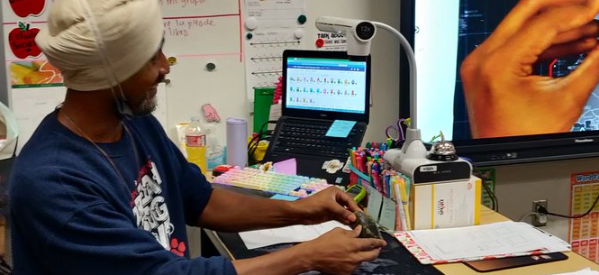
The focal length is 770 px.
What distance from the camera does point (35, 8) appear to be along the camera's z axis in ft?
8.56

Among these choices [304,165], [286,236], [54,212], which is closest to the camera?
[54,212]

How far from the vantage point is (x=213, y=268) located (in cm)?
153

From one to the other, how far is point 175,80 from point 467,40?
1.05m

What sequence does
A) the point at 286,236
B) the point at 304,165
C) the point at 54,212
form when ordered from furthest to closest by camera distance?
the point at 304,165 → the point at 286,236 → the point at 54,212

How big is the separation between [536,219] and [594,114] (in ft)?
1.73

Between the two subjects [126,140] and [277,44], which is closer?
[126,140]

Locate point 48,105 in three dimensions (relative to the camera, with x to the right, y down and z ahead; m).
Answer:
(-0.85, -0.11, 2.69)

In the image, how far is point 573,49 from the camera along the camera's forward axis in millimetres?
2832

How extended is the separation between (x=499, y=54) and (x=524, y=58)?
4.0 inches

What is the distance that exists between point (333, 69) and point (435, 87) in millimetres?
401

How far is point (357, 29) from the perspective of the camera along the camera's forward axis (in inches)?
80.5

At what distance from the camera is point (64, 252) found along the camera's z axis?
1.41m

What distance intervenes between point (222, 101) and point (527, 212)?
4.46 ft

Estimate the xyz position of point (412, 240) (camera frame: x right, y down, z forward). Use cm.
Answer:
(28, 25, 189)

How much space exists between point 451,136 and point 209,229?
112 centimetres

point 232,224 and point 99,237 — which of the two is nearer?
point 99,237

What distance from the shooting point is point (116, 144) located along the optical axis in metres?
1.60

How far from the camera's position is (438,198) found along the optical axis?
6.46 feet

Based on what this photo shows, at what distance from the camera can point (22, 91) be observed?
105 inches

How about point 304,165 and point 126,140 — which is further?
point 304,165

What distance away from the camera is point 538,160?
2869mm

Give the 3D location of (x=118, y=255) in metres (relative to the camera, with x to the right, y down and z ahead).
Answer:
(-0.32, 0.21, 1.41)
